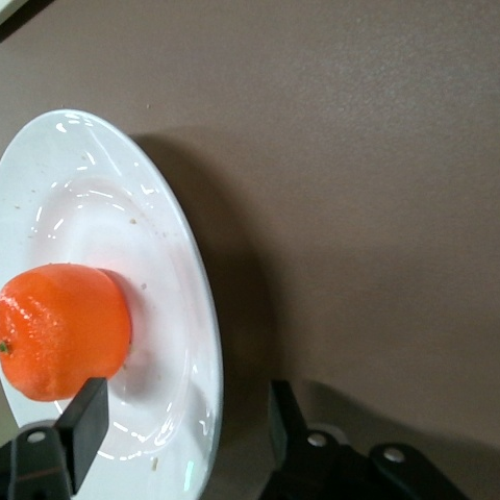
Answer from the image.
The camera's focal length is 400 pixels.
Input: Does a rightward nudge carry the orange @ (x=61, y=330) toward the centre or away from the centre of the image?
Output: toward the centre
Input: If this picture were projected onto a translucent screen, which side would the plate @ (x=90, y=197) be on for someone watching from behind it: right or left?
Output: right
